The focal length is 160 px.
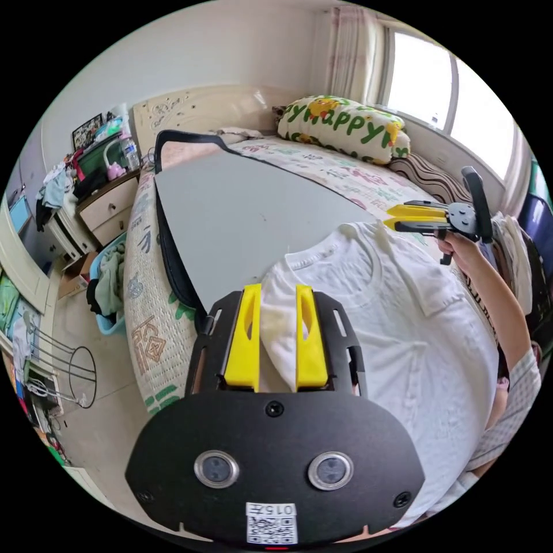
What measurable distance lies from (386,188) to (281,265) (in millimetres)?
617

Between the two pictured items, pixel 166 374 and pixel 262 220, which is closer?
pixel 166 374

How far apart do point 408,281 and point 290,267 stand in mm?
203

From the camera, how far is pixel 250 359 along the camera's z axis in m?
0.07

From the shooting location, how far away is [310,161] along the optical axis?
61.5 cm

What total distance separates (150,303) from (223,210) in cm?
22.8

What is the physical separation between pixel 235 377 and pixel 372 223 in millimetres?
351

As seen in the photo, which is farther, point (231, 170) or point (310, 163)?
point (310, 163)

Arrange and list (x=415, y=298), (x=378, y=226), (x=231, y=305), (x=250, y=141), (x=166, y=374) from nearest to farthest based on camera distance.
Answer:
(x=231, y=305) < (x=166, y=374) < (x=415, y=298) < (x=378, y=226) < (x=250, y=141)

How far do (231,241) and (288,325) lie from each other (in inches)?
6.58

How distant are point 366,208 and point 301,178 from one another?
0.22 m

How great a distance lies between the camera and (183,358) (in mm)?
161

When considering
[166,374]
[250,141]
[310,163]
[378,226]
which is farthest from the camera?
[250,141]

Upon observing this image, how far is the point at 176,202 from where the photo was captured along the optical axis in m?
0.34

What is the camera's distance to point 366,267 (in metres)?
0.24

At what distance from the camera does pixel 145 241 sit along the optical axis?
0.28m

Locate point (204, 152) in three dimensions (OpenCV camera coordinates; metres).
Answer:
(-0.427, -0.744, 0.698)

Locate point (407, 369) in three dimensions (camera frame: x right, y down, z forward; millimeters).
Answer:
(162, 110, 145)

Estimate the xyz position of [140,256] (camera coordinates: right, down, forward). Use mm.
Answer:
(-281, -51, 258)

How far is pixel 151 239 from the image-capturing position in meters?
0.28

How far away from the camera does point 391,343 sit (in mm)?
166

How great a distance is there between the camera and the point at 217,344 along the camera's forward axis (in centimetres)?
7.4

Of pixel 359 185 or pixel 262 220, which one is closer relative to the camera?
pixel 262 220
